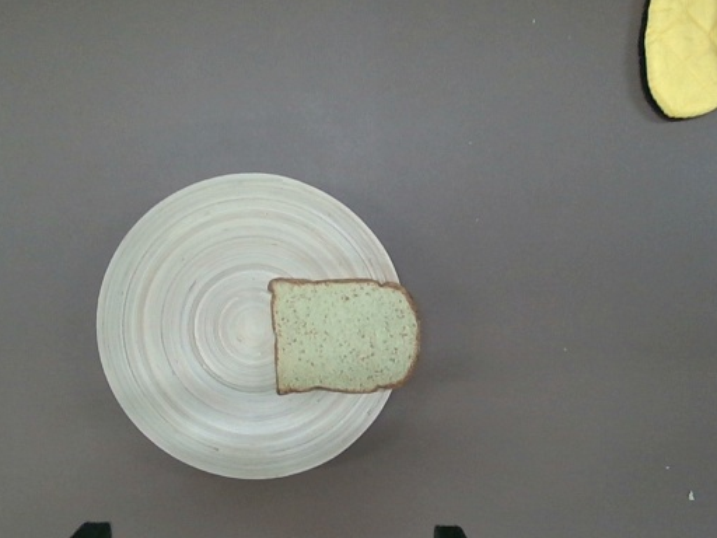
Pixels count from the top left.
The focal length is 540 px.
Operator: Give me the range from the camera to the bread at (347, 335).
Robot: around 20.4 in
Operator: Hey, how wide's the bread at (347, 335)?
Robot: around 5.5 in
